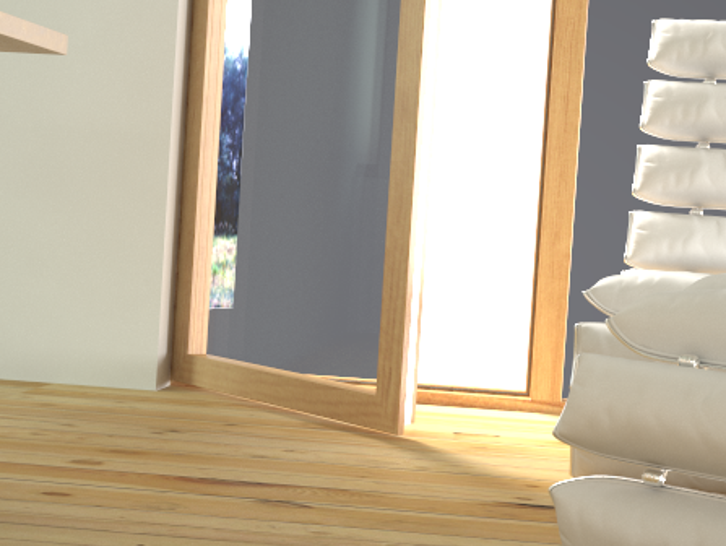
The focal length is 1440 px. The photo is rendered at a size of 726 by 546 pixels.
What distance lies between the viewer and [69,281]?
3.67 meters

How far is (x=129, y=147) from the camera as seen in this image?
143 inches

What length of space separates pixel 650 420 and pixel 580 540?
0.64 ft

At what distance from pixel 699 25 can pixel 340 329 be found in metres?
1.06

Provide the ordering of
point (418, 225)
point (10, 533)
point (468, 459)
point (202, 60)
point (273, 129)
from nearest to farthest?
1. point (10, 533)
2. point (468, 459)
3. point (418, 225)
4. point (273, 129)
5. point (202, 60)

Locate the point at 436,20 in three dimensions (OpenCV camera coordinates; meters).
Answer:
(0.15, -0.53, 3.02)

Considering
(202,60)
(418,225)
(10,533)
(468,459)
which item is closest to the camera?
(10,533)

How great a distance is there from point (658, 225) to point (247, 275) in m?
1.01

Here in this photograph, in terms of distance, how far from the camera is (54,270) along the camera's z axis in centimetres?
367

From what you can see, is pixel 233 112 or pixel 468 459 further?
pixel 233 112

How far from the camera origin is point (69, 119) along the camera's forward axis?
3.65 meters

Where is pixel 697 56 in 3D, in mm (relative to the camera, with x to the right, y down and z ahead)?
(756, -490, 3214)

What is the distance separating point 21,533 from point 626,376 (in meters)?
0.85

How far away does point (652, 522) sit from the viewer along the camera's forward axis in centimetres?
176

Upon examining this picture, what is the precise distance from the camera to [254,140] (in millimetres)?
3501

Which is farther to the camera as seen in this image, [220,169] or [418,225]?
[220,169]

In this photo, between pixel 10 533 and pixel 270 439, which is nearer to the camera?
pixel 10 533

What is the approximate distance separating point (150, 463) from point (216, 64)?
53.6 inches

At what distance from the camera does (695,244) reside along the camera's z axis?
10.00 feet

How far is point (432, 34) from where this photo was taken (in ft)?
9.91

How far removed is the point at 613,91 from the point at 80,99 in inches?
52.6

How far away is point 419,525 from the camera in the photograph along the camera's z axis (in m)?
2.19

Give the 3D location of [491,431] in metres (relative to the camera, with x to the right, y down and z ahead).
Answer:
(0.29, 0.36, 3.25)
